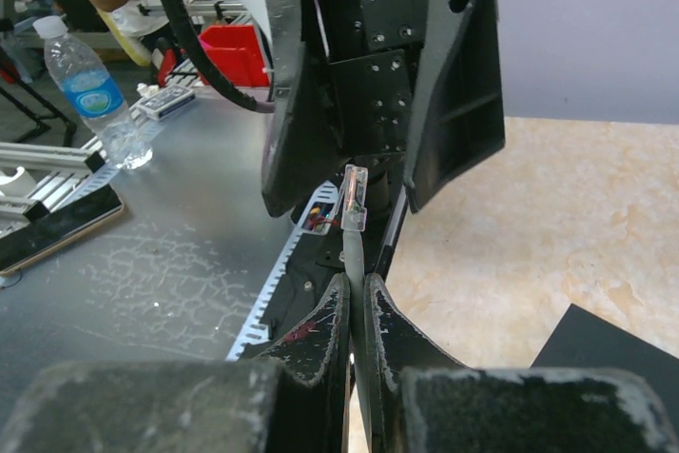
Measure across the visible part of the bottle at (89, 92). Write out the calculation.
Physical size ≈ 6.4 cm
Endpoints: (72, 104), (111, 78)
Size in pixels = sqrt((111 - 72)^2 + (104 - 78)^2) = 47 px
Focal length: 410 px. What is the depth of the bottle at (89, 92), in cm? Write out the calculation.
Depth = focal length * physical size / size in pixels = 410 * 6.4 / 47 = 55.8 cm
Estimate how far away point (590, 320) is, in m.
0.372
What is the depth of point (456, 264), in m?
0.464
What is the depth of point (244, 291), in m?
0.463
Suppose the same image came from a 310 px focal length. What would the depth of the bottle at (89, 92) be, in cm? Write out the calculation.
Depth = focal length * physical size / size in pixels = 310 * 6.4 / 47 = 42.2 cm
